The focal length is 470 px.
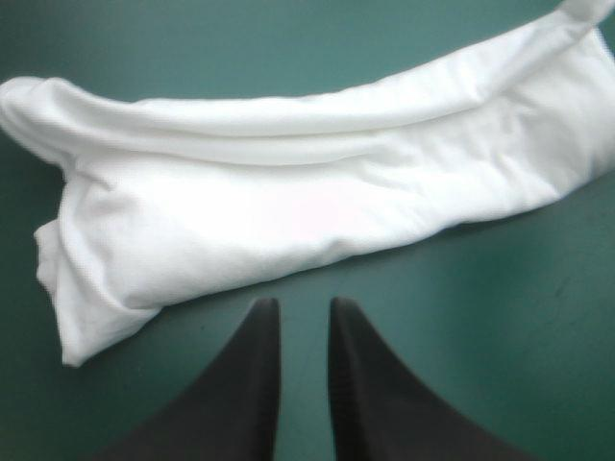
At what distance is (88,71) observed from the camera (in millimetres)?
335

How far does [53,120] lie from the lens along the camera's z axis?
0.872 ft

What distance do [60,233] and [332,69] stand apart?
22.4cm

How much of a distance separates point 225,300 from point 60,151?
135mm

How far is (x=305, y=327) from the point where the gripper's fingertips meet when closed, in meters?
0.190

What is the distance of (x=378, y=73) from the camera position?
1.236 ft

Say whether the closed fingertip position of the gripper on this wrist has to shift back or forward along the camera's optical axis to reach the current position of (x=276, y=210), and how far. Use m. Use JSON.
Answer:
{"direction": "forward", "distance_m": 0.176}

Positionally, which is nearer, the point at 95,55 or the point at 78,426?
the point at 78,426

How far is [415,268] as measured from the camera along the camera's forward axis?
33.1 centimetres

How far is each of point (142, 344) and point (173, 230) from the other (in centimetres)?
7.6

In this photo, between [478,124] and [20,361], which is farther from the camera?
[478,124]

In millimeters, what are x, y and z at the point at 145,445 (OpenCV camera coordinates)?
(-20, 30, 61)

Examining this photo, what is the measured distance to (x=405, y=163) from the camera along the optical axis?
336 mm

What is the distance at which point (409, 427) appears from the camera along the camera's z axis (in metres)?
0.066

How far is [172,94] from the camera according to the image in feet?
1.119

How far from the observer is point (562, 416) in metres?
0.316

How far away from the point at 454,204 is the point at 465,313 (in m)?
0.075

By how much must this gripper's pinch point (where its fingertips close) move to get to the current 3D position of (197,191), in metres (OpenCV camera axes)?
(-0.065, -0.041, 0.162)

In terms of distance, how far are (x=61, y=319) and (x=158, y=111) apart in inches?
4.99

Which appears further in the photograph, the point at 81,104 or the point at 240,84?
the point at 240,84

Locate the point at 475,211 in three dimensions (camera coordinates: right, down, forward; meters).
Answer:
(0.120, 0.003, 0.334)

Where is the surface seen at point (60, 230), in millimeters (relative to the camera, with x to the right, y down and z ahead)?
(-143, 14, 281)

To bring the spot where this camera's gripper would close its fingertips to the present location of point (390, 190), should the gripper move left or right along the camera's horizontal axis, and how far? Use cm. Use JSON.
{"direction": "right", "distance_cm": 5.7}

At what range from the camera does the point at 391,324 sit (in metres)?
0.315

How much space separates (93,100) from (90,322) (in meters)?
0.122
